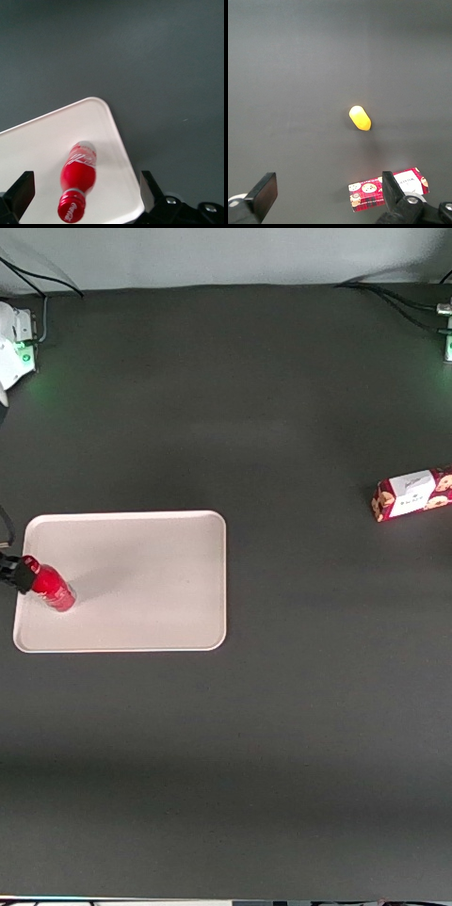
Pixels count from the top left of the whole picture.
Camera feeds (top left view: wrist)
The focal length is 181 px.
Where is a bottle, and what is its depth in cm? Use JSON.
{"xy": [77, 180], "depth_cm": 22.0}
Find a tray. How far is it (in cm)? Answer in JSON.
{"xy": [16, 154], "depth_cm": 36.2}
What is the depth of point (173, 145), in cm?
37.0
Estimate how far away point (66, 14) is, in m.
0.345
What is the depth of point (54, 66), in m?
0.352
